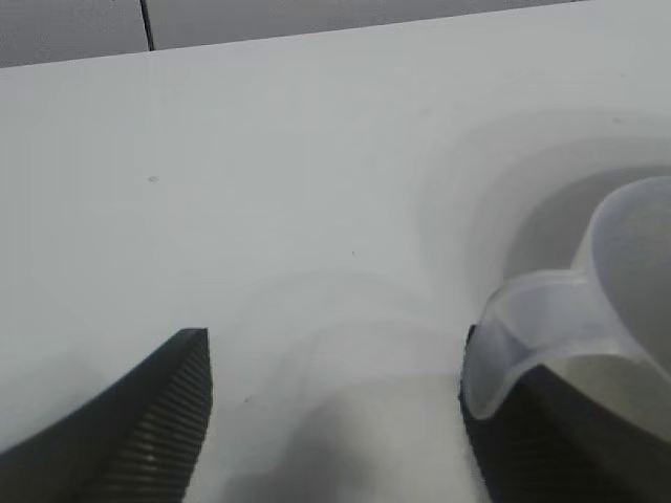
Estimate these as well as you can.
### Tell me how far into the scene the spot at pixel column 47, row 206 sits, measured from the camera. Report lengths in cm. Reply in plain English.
By my estimate, the spot at pixel column 47, row 206 is 22.7 centimetres from the camera.

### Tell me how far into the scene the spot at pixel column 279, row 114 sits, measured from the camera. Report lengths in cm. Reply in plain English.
By my estimate, the spot at pixel column 279, row 114 is 28.9 centimetres from the camera.

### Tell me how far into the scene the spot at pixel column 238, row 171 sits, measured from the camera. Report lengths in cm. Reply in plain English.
By my estimate, the spot at pixel column 238, row 171 is 25.3 centimetres from the camera.

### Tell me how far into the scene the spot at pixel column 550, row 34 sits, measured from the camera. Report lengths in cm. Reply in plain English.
By my estimate, the spot at pixel column 550, row 34 is 38.6 centimetres from the camera.

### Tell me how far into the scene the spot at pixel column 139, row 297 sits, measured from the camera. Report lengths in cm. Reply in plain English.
By my estimate, the spot at pixel column 139, row 297 is 19.9 centimetres from the camera.

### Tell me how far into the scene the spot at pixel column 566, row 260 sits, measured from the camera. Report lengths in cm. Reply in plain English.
By my estimate, the spot at pixel column 566, row 260 is 22.6 centimetres from the camera.

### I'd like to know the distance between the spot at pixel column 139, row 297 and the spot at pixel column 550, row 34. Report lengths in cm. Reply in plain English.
The vector from the spot at pixel column 139, row 297 to the spot at pixel column 550, row 34 has a length of 33.4 centimetres.

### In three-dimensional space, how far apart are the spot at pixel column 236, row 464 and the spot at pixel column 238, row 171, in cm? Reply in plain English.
As the crow flies, the spot at pixel column 236, row 464 to the spot at pixel column 238, row 171 is 13.6 centimetres.

